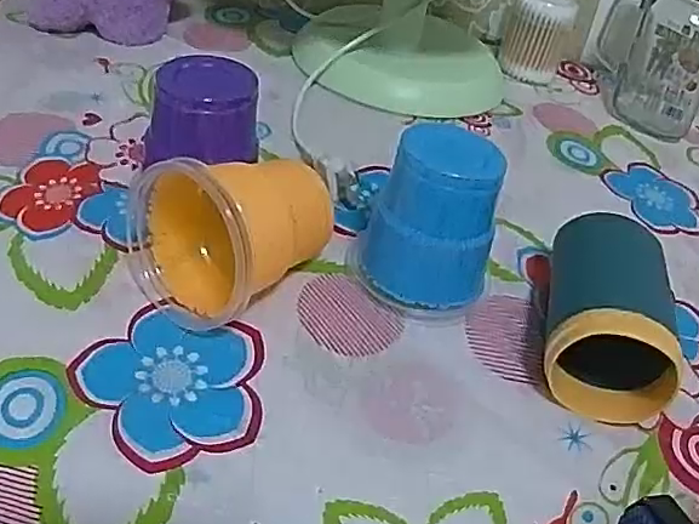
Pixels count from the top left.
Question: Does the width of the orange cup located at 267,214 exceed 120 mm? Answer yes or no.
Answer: No.

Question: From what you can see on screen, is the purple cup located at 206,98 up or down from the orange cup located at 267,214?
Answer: Up.

